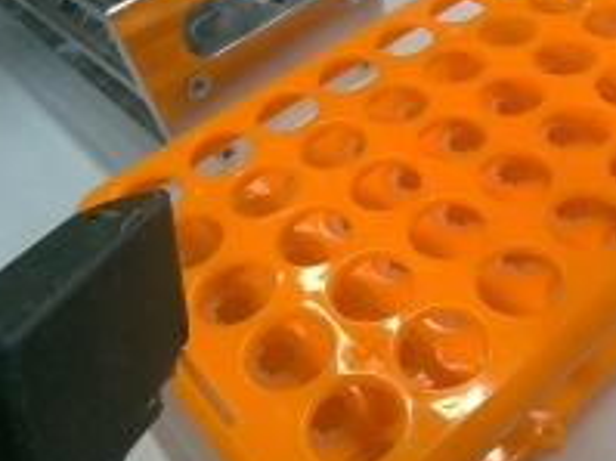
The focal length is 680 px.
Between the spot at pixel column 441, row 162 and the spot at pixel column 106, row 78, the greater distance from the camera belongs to the spot at pixel column 106, row 78.
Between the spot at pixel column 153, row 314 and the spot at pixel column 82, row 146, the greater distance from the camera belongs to the spot at pixel column 82, row 146.
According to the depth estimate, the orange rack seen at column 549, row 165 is 15.7 cm from the camera.
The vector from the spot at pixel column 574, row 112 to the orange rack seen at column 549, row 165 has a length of 2.1 cm.
